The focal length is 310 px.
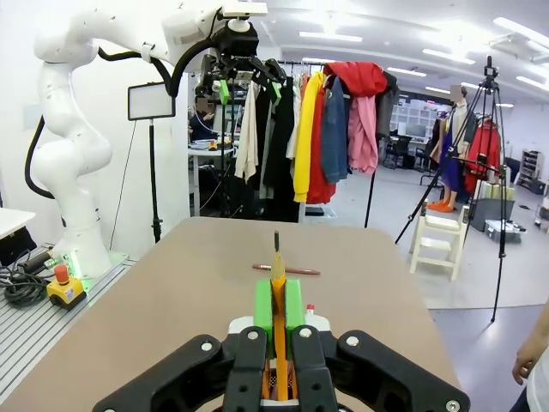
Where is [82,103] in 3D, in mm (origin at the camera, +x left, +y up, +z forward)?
(1029, 601, 1378)

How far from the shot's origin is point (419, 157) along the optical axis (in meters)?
5.687

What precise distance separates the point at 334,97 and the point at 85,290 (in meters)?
1.618

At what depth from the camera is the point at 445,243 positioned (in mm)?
2616

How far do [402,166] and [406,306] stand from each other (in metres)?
6.274

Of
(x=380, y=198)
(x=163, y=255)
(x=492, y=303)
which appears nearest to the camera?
(x=163, y=255)

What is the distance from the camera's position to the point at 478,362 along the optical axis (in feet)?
4.758

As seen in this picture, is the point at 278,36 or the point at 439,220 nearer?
the point at 439,220

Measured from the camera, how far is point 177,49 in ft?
1.933

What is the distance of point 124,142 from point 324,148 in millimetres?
1142

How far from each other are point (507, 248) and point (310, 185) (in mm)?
2806

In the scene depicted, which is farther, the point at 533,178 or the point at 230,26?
the point at 533,178

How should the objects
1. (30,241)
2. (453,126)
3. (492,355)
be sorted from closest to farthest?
(30,241)
(492,355)
(453,126)

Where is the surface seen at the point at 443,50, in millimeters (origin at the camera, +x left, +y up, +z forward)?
(-2951, 2891, 4358)

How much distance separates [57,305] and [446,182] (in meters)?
4.726

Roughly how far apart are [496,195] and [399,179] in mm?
2682

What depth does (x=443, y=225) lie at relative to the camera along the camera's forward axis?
2302mm

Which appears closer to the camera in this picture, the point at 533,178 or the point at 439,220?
the point at 439,220

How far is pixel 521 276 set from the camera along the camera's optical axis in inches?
92.01

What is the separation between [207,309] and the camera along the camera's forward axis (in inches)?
19.94

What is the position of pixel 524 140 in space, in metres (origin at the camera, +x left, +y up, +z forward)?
(-5.583, 1.674, 5.206)

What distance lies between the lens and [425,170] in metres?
5.735

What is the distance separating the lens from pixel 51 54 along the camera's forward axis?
0.578m
